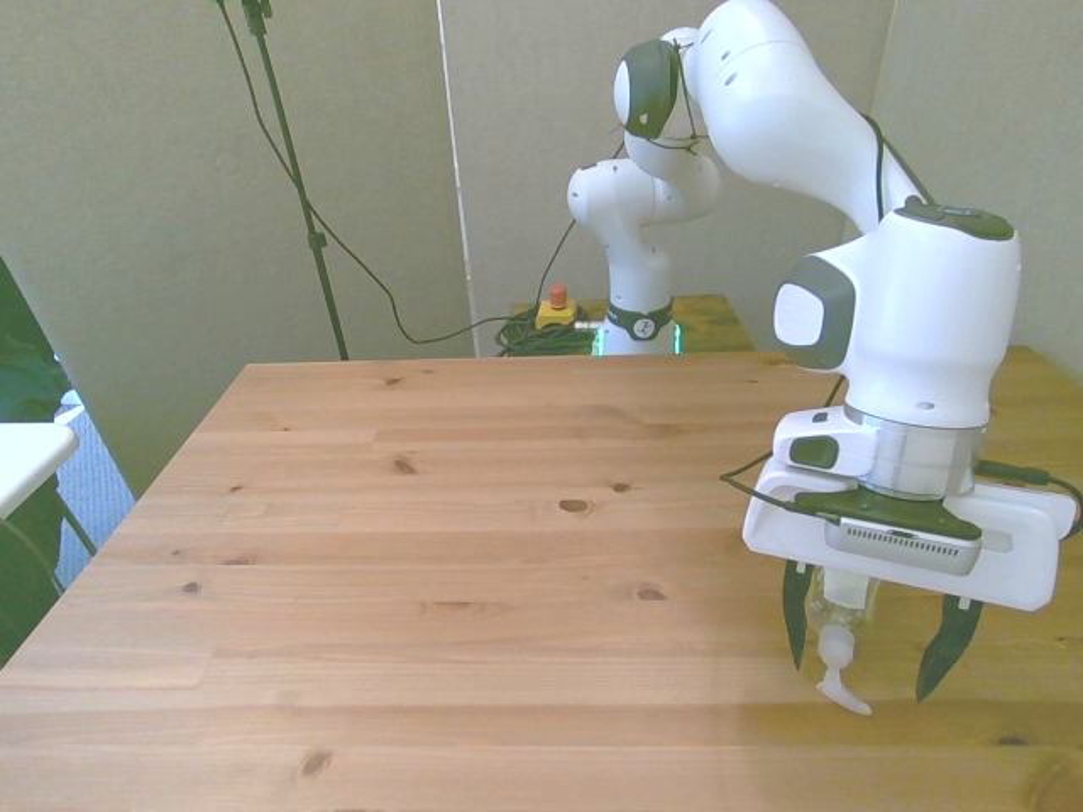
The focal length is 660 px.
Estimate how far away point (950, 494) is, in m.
0.42
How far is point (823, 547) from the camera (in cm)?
48.3
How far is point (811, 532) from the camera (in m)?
0.48
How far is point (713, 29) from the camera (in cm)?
63.3
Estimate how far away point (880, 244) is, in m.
0.43
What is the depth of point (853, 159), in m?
0.58
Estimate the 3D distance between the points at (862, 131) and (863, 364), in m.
0.26
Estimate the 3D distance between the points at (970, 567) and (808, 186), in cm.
35.8
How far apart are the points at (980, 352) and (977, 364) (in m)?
0.007
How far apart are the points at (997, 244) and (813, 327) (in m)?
0.12
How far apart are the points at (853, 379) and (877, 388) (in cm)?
2.7
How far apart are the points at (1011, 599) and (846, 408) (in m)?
0.16
